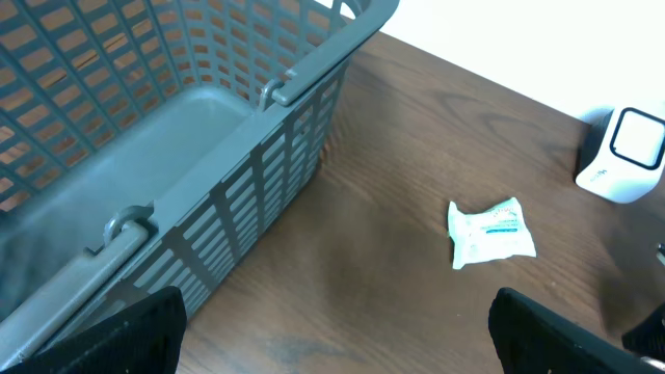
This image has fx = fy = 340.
remaining TCP advance to the grey basket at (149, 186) (mm): 310
the packet approach depth from the jaw tips (mm): 292
gripper lateral delta to the packet (mm): right 200
L/R offset from the fingertips to the grey basket (mm): left 235
